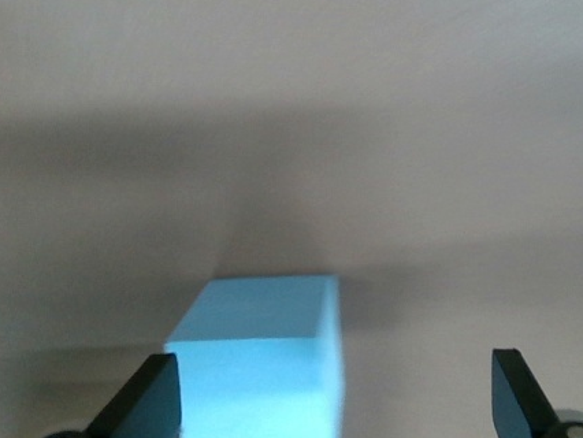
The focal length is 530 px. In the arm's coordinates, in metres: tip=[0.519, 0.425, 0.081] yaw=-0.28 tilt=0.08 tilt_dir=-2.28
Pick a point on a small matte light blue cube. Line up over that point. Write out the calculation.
Small matte light blue cube: at (256, 342)
Where the gripper would land: (352, 260)
Gap right in the picture ≈ -0.032 m
Gap up in the picture ≈ -0.010 m
Picture right, in the arm's axes = (cos(yaw), sin(yaw)) = (cos(-0.28), sin(-0.28)) = (0.961, -0.276)
Picture up, in the arm's axes = (-sin(yaw), cos(yaw)) = (0.276, 0.961)
Move = gap right × picture right + gap up × picture up = -0.032 × (0.961, -0.276) + (-0.010) × (0.276, 0.961) = (-0.034, -0.001) m
Goal = tip + move = (0.519, 0.425) + (-0.034, -0.001) = (0.485, 0.424) m
Distance to move = √((-0.034)² + (-0.001)²) = 0.034 m
Lined up already (within 0.02 m)? 0.034 ≥ 0.02, so no
